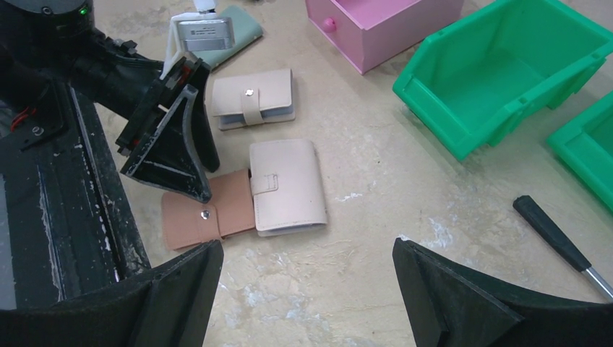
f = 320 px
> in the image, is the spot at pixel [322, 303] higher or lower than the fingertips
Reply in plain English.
The spot at pixel [322, 303] is lower in the image.
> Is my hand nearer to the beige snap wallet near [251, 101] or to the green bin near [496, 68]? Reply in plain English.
Pretty sure it's the beige snap wallet.
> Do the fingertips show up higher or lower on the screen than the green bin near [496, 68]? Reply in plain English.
In the picture, the fingertips appear lower than the green bin near [496, 68].
